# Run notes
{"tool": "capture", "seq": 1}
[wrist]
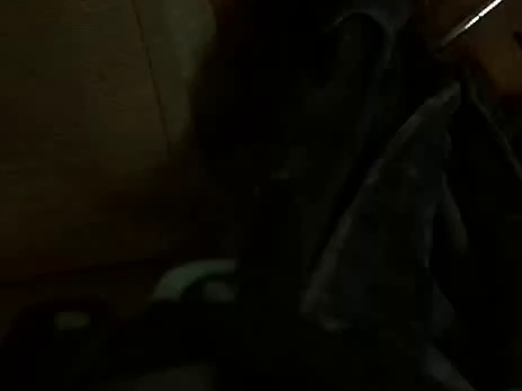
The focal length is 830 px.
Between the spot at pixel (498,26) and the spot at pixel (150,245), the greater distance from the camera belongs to the spot at pixel (498,26).
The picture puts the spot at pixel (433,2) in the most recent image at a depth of 47.2 inches.
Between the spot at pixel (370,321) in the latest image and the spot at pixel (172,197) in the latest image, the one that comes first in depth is the spot at pixel (370,321) in the latest image.
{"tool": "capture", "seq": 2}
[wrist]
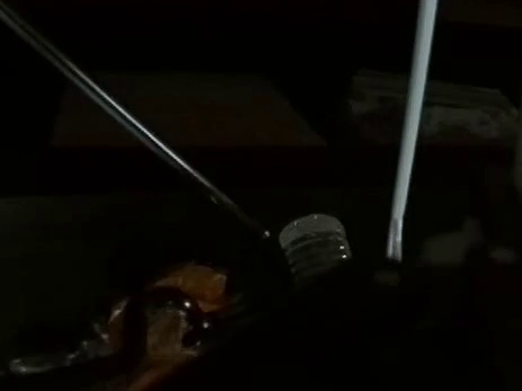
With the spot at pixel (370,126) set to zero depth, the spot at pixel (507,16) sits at 10.3 inches.
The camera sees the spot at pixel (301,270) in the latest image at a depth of 30.1 inches.
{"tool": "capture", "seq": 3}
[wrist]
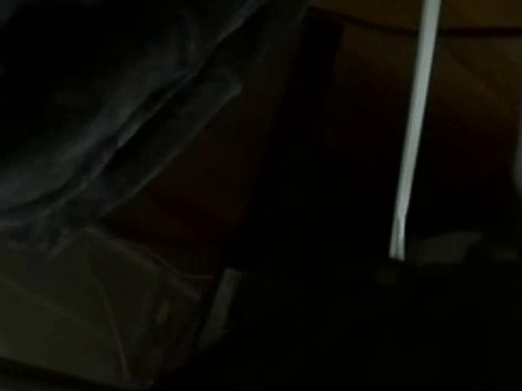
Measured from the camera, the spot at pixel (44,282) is 53.4 inches away.
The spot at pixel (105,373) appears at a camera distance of 52.6 inches.
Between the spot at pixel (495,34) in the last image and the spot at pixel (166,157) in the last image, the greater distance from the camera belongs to the spot at pixel (495,34) in the last image.
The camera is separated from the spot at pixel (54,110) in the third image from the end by 33.9 inches.
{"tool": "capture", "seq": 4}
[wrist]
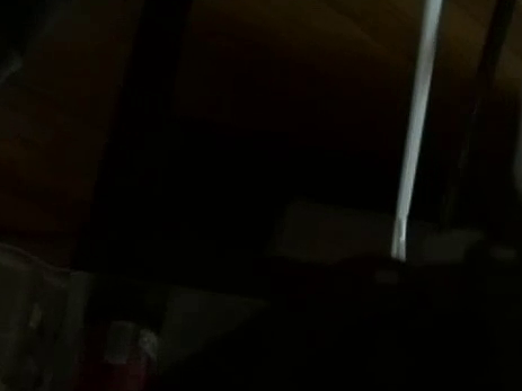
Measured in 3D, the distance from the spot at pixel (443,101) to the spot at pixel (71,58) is 19.1 inches.
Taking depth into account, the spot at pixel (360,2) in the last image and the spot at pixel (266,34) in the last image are 4.9 inches apart.
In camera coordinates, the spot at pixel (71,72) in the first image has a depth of 33.3 inches.
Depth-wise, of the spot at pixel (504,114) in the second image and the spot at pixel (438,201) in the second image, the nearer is the spot at pixel (438,201) in the second image.
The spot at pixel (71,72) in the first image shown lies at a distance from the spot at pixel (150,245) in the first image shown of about 8.2 inches.
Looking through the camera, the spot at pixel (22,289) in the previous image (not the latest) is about 52.4 inches away.
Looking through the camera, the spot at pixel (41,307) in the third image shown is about 52.5 inches away.
